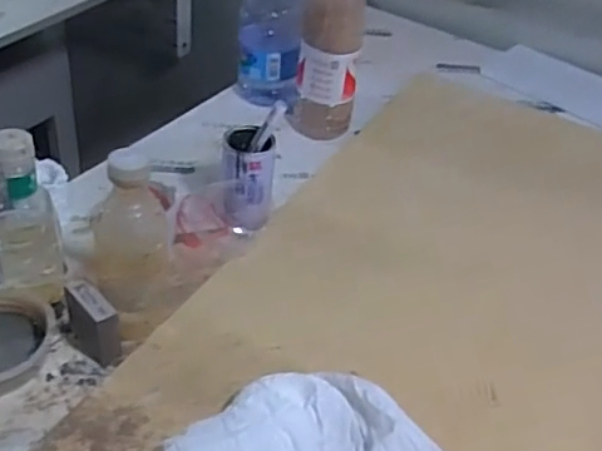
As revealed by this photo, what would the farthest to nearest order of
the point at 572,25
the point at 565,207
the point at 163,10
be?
the point at 163,10 > the point at 572,25 > the point at 565,207

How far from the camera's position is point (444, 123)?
1.16 metres

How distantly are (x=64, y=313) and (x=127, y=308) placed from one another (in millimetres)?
86

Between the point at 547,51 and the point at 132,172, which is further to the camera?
the point at 547,51

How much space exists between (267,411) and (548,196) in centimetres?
60.9

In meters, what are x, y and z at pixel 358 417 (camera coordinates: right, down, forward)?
(0.054, 0.181, 0.681)

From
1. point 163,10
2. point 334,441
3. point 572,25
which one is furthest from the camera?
point 163,10

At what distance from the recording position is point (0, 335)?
74.4 centimetres

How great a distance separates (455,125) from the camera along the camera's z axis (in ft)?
3.76

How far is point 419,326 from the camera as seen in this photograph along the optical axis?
780 millimetres

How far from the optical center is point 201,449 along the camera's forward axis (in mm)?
612

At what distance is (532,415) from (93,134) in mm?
1786

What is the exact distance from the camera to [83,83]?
2.12 m

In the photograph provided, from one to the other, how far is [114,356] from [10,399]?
0.350 feet

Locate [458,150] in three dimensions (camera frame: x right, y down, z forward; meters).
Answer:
(0.240, -0.114, 1.112)

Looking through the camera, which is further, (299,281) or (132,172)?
(299,281)

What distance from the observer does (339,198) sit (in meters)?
0.85

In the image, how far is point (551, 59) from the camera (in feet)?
4.74

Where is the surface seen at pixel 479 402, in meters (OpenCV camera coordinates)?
(0.181, 0.180, 0.742)

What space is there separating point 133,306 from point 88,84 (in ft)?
5.09

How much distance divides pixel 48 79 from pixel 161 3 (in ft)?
1.41

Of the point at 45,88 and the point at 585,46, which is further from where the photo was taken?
the point at 45,88

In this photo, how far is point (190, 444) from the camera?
0.62m
